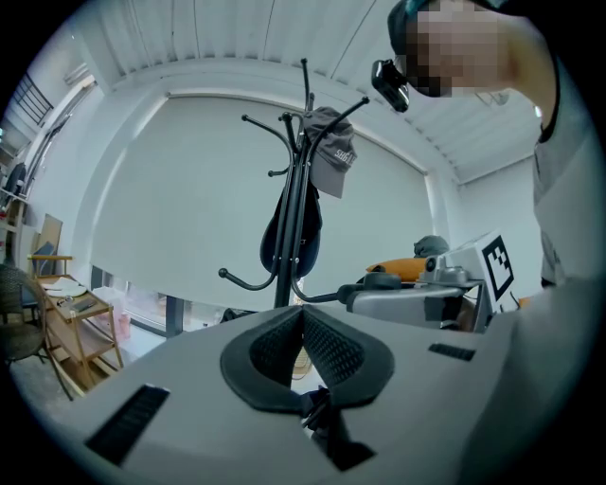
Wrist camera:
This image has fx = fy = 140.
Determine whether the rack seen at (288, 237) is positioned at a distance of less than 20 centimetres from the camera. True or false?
False
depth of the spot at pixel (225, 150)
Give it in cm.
91.4 centimetres
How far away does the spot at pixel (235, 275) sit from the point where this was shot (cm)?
80.8 centimetres
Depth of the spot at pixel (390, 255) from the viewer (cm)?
119.9 centimetres
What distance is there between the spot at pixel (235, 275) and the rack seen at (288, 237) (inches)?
26.2 inches
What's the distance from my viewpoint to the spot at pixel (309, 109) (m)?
0.373 metres
